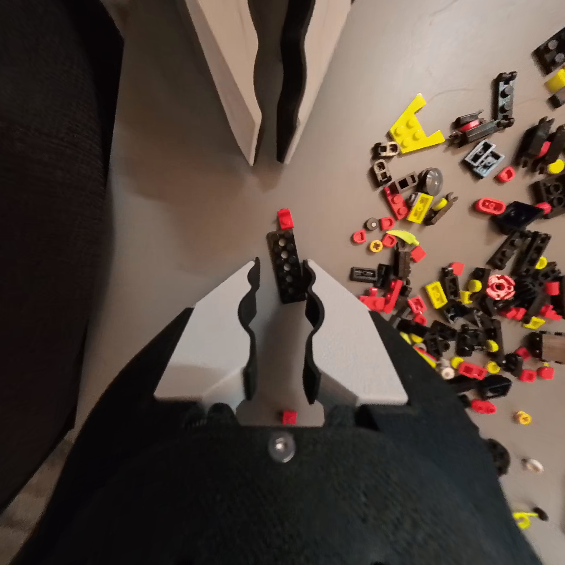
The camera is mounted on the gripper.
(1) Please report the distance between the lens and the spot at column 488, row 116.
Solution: Around 14cm.
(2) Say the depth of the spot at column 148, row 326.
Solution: Somewhere near 17cm.
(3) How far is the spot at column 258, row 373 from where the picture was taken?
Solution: The camera is 17cm from the spot at column 258, row 373.
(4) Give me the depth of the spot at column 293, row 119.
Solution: Roughly 11cm.
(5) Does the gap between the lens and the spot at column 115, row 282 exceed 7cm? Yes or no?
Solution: Yes
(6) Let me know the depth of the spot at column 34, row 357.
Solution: Estimated at 13cm.
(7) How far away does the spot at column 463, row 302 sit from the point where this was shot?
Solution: I'd say 15cm.
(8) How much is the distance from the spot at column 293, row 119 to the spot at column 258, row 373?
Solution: About 15cm, straight-line.
